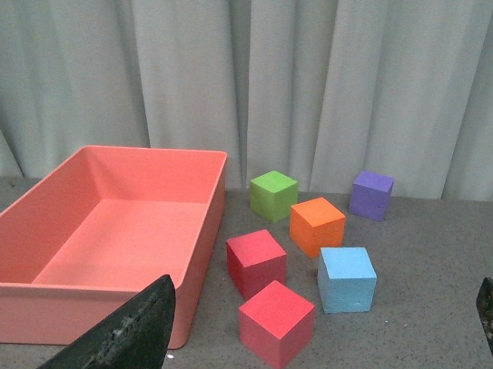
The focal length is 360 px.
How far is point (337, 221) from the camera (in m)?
0.54
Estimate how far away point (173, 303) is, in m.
0.10
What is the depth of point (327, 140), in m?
0.66
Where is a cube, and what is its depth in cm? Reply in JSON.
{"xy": [277, 319], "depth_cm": 37.5}
